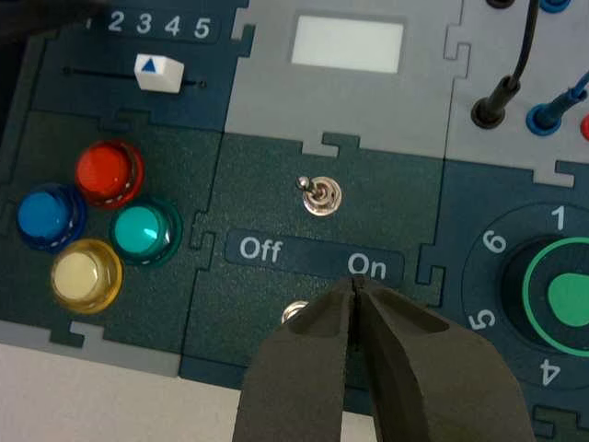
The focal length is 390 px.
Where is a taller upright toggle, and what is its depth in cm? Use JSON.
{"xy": [319, 195], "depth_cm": 17.0}
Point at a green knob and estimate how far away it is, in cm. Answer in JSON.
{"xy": [586, 296], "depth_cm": 13.6}
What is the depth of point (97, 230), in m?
0.18
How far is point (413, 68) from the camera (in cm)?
17.7
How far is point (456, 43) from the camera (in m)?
0.18
